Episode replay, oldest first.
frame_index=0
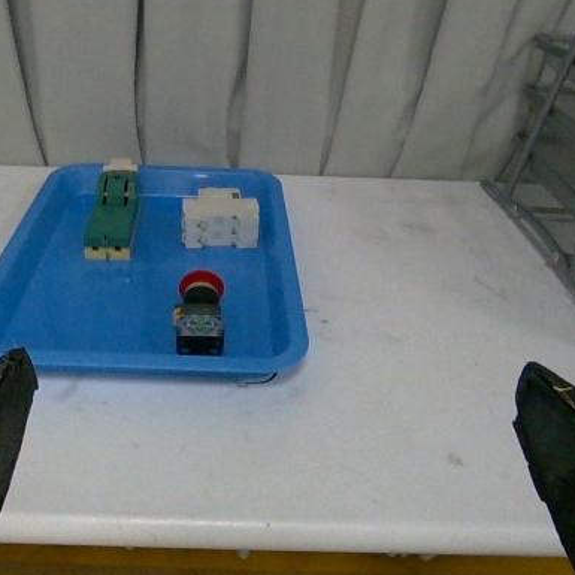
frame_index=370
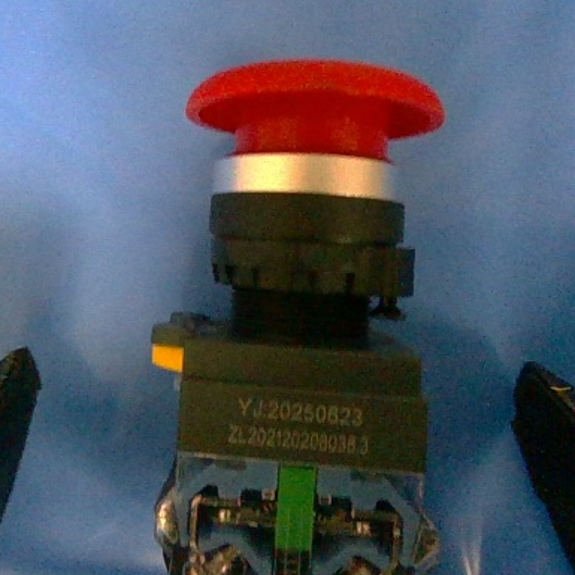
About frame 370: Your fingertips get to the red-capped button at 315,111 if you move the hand 0.5 centimetres right, 4.4 centimetres up and 0.2 centimetres back.
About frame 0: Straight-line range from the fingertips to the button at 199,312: 36.4 centimetres.
